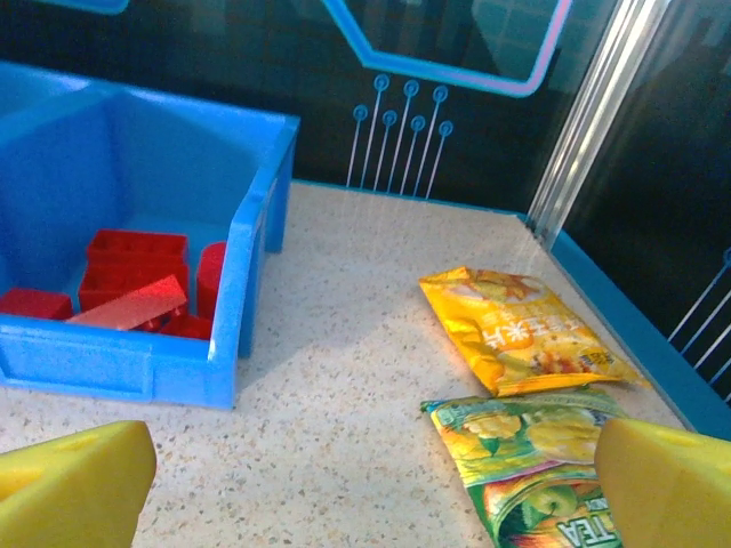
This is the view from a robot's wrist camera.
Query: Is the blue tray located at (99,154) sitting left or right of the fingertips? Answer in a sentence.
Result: Relative to the gripper, the blue tray is on the left.
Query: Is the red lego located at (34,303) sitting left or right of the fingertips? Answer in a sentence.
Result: Relative to the gripper, the red lego located at (34,303) is on the left.
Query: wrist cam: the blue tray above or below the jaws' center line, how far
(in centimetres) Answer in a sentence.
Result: The up/down offset of the blue tray from the tool axis, in the gripper's own frame, is 0.9 cm up.
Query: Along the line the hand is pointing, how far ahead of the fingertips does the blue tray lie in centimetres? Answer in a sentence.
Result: Counting only the direction the gripper points, the blue tray is ahead of the jaw tips by 27.0 cm.
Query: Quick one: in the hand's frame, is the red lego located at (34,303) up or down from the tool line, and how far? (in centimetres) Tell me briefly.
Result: Move the gripper 4.9 cm down.
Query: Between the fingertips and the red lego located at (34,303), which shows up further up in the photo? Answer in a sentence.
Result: In the photo, the red lego located at (34,303) appears further up.
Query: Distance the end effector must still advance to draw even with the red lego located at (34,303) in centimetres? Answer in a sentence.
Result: Depth-wise, along the approach, the red lego located at (34,303) lies in front of the fingers by 14.6 cm.
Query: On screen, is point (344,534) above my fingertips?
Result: No.
